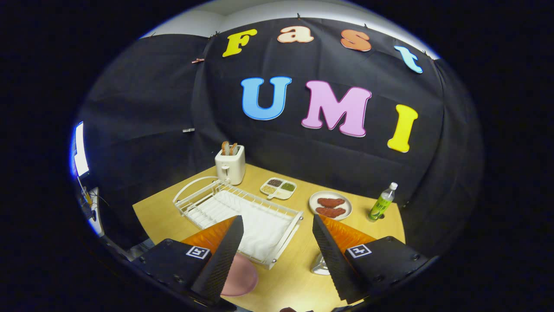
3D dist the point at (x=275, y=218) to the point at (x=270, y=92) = 0.743 meters.
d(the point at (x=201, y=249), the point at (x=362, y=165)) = 0.824 meters.
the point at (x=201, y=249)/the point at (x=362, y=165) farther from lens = The point at (x=362, y=165).
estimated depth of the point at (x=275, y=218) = 0.470 meters.
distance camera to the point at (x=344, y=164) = 0.743 meters.
